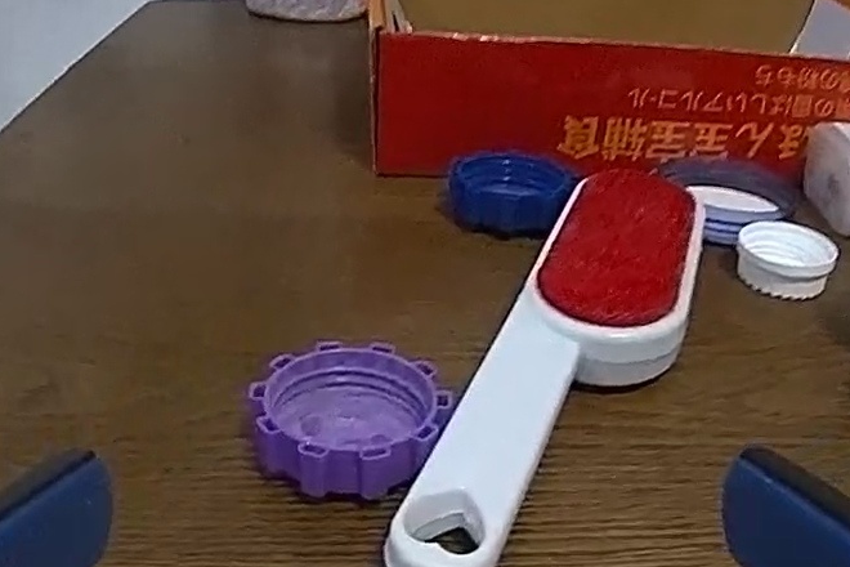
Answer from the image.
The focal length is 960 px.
Someone named the side of the purple cap seen at x=343, y=416 that the blue cap seen at x=514, y=195 is on and got it right. Which side did they name, right or left?
right
If someone wrongly assumed the purple cap seen at x=343, y=416 and the blue cap seen at x=514, y=195 were equally far from the camera, would they overestimate or underestimate how big the blue cap seen at x=514, y=195 is compared with the purple cap seen at x=343, y=416?
underestimate
Told to pick the object farther right in the photo, which should the robot choose: the blue cap seen at x=514, y=195 or the purple cap seen at x=343, y=416?
the blue cap
